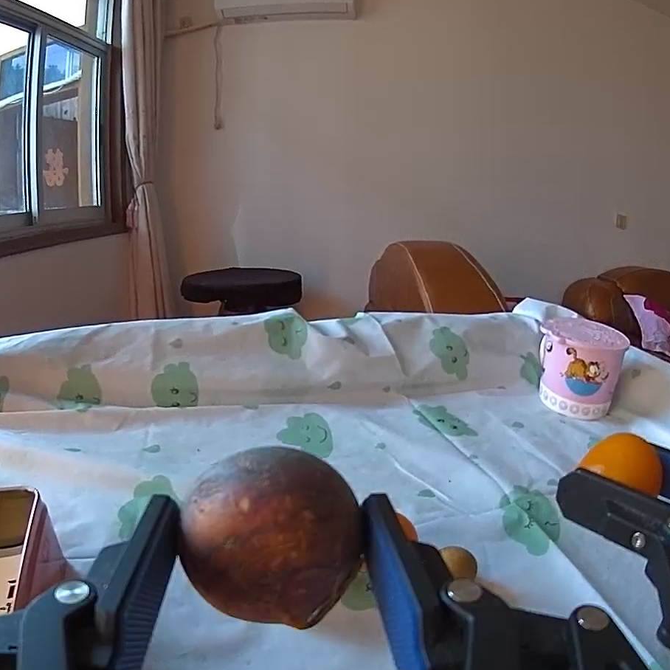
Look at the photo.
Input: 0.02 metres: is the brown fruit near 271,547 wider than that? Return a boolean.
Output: True
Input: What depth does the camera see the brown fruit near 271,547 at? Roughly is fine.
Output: 4 inches
